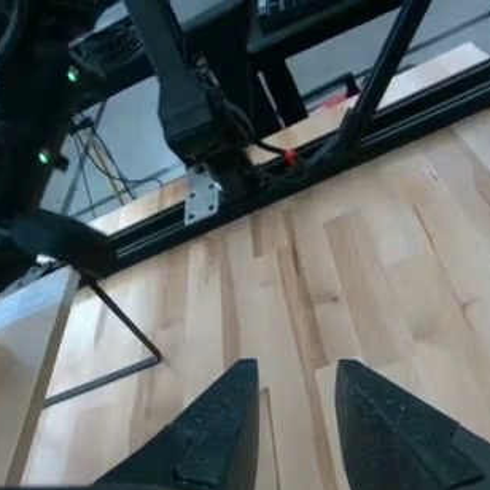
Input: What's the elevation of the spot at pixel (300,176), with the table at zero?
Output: 0.015 m
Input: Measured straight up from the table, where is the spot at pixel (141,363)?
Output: 0.000 m
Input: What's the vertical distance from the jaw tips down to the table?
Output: 0.264 m
